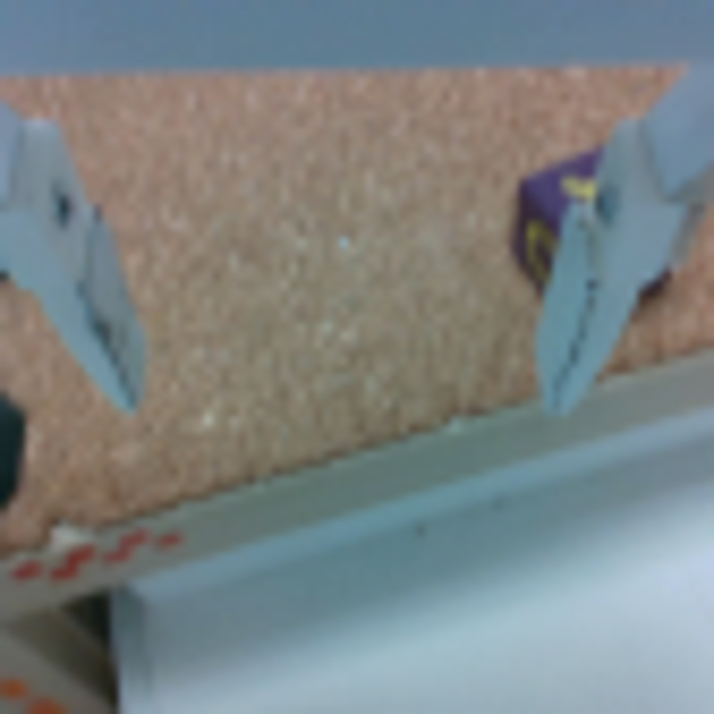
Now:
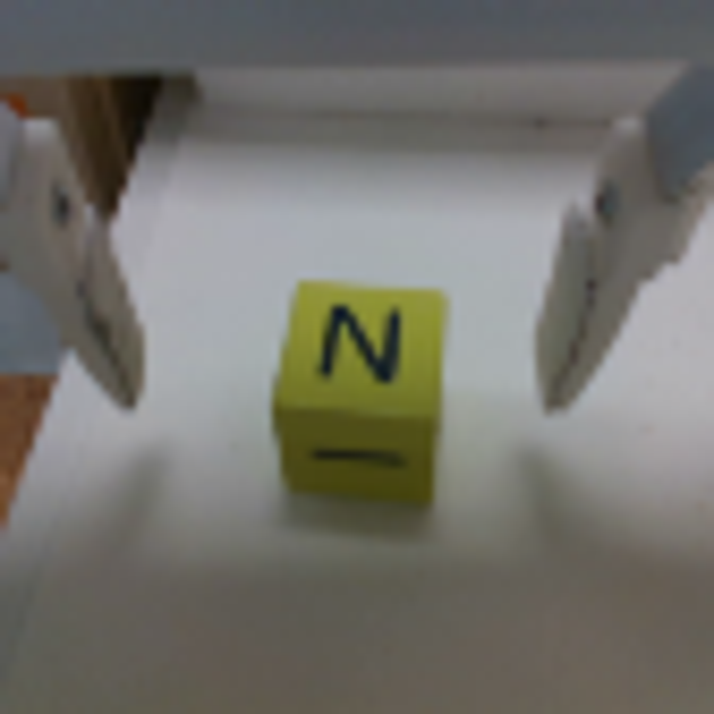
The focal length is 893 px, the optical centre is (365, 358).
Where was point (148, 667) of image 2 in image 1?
out of view
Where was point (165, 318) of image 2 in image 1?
out of view
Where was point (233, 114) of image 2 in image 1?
[179, 611]
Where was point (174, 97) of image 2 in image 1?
[124, 610]
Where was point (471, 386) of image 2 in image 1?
out of view
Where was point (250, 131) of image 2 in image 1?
[199, 626]
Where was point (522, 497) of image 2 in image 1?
out of view
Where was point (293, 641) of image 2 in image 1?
out of view
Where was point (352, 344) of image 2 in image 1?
out of view
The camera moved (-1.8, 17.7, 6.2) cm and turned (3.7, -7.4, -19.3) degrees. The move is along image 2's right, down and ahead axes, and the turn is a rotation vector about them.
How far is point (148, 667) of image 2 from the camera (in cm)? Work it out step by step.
Match in image 1: out of view, so can't triangulate
Estimated depth ≈ 18.1 cm
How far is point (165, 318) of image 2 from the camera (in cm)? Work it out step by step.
Match in image 1: out of view, so can't triangulate
Estimated depth ≈ 23.7 cm
